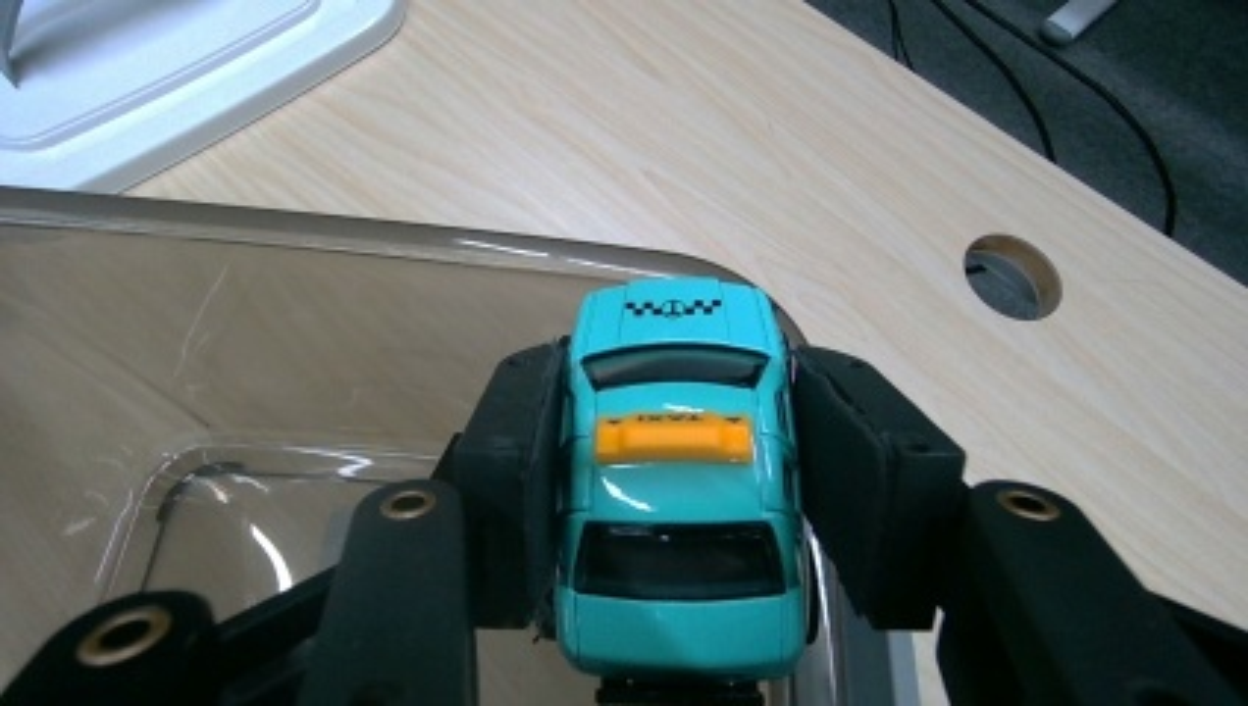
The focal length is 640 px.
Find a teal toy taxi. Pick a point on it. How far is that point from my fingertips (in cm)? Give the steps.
Where the fingertips would meet: at (673, 389), depth: about 11.2 cm
Teal toy taxi: at (681, 583), depth: about 7.8 cm
Forward = object depth - fingertip depth = 7.8 - 11.2 = -3.4 cm
Right of the fingertips: about -0.2 cm
Down from the fingertips: about 2.2 cm
Straight-line distance = sqrt(forward^2 + right^2 + down^2) = sqrt((-3.4)^2 + (-0.2)^2 + 2.2^2) = 4.1 cm
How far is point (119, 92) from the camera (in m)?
0.31
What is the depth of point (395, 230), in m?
0.14
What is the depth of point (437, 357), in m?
0.19
